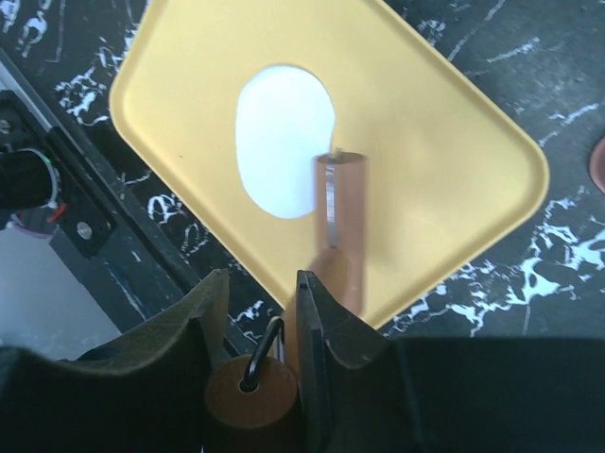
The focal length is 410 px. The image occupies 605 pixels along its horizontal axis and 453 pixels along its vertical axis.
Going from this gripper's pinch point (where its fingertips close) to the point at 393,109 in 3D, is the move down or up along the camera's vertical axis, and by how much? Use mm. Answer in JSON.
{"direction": "up", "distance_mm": 99}

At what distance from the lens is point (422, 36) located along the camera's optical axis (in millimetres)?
264

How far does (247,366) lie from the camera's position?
3.90 inches

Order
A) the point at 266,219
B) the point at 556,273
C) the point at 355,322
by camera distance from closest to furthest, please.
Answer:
the point at 355,322, the point at 556,273, the point at 266,219

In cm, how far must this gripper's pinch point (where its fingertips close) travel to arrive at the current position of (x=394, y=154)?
17.6

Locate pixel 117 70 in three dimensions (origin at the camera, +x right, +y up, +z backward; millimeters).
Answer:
(-169, 143, -366)

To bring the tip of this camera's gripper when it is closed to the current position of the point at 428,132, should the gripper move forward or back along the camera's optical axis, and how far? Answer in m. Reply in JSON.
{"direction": "forward", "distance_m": 0.128}

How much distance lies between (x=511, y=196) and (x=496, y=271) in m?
0.054

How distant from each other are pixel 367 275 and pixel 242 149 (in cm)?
14.2

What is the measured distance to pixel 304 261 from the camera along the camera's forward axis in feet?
1.129

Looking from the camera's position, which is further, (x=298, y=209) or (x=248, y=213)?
(x=248, y=213)

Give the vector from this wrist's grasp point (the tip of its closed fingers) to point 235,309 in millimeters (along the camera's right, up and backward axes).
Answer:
(-50, -61, -246)

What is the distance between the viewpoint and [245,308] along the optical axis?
0.389 m

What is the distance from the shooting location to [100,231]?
0.435m

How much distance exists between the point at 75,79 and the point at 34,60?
6.0 centimetres

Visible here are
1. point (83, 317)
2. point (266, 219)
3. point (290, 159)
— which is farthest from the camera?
point (83, 317)

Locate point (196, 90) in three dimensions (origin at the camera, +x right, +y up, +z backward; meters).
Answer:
(-0.088, 0.113, -0.336)

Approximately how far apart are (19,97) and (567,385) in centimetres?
53.9

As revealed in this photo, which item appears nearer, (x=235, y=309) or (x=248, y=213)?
(x=248, y=213)

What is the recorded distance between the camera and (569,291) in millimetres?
275

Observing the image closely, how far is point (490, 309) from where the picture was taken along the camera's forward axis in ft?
0.979

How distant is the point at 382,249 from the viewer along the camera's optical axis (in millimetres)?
314

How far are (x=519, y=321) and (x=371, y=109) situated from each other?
0.594ft

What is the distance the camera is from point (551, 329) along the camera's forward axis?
0.286 m

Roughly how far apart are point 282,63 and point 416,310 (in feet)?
0.699

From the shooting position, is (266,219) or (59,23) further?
(59,23)

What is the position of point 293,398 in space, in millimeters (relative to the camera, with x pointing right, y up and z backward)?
(-2, -38, -91)
